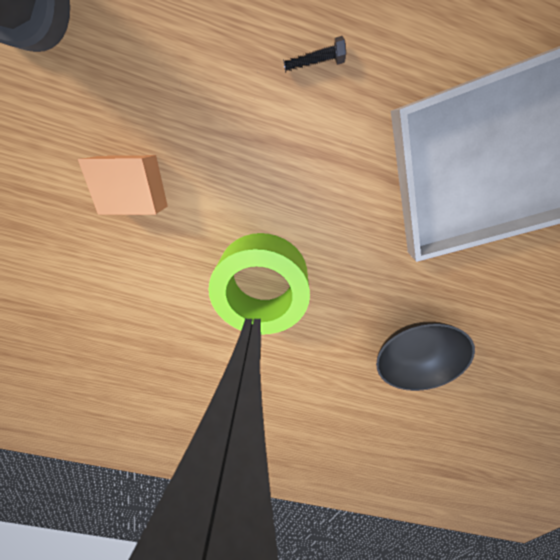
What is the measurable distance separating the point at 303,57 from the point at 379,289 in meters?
0.257

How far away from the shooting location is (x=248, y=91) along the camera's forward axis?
0.243 meters

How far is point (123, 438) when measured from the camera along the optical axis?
0.554m

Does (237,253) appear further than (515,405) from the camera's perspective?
No

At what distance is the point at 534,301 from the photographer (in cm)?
34.3

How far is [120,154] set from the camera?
275 millimetres

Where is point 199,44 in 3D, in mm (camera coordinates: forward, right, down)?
(228, -69, -202)

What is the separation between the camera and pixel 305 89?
24.1 centimetres

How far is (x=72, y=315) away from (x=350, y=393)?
45.1 cm

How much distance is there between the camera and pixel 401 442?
518 mm

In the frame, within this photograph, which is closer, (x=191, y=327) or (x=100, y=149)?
(x=100, y=149)

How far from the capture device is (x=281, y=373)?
1.420 feet

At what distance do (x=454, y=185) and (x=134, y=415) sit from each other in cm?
63.0

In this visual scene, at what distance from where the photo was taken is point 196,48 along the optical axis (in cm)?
22.9

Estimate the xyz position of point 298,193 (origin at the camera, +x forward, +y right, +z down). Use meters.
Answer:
(0.287, 0.020, -0.094)

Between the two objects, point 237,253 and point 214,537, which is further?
point 237,253

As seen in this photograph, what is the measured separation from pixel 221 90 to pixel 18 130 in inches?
8.39
